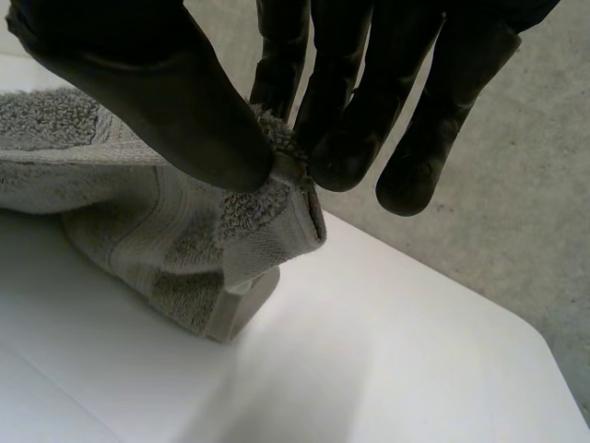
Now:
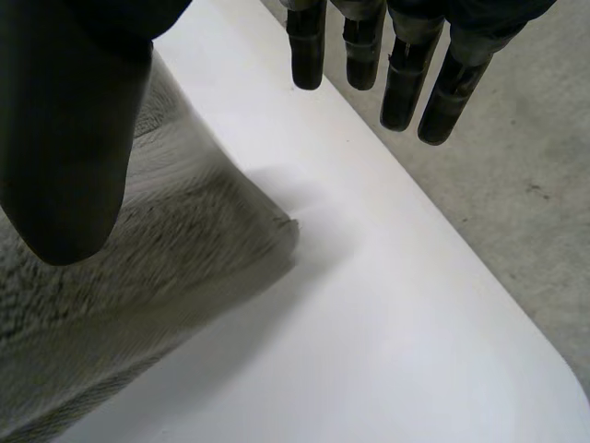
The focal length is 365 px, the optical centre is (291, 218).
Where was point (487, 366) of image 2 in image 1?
[454, 339]
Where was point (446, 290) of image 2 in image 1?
[410, 300]
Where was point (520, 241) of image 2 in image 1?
[450, 245]
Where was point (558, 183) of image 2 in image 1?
[453, 198]
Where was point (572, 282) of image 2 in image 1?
[494, 259]
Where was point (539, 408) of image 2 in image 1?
[502, 353]
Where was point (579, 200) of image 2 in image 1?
[471, 204]
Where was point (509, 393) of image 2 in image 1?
[475, 351]
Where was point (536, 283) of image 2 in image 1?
[474, 269]
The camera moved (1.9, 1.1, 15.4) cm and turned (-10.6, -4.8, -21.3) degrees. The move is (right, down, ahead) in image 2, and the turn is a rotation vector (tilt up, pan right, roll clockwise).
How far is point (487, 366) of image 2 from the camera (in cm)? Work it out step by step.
Same point in image 1: (454, 339)
Lens distortion: small
Without the rotation = (454, 339) rotated by (10.6, 4.8, 21.3) degrees = (438, 326)
Disparity in x = 438 - 487 = -49 px
Pixels from centre = 438 - 291 = 147 px
Depth = (focal length · move right - pixels from centre · move ahead) / disparity = (365 · 1.9 - 147 · 15.4) / (-49) = (693.5 - 2263.8) / (-49) = -1570.3 / (-49) = 32.0 cm
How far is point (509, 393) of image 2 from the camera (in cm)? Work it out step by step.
Same point in image 1: (475, 351)
Lens distortion: small
Without the rotation = (475, 351) rotated by (10.6, 4.8, 21.3) degrees = (453, 344)
Disparity in x = 453 - 509 = -56 px
Pixels from centre = 453 - 291 = 162 px
Depth = (focal length · move right - pixels from centre · move ahead) / disparity = (365 · 1.9 - 162 · 15.4) / (-56) = (693.5 - 2494.8) / (-56) = -1801.3 / (-56) = 32.2 cm
